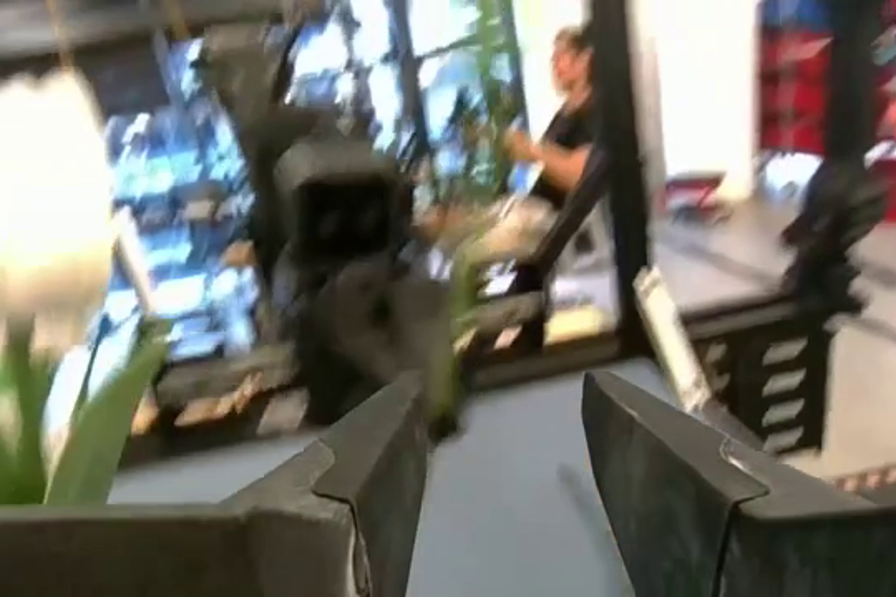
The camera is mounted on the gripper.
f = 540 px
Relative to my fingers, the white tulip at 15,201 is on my left.
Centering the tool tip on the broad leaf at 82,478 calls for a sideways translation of 0.092 meters left.
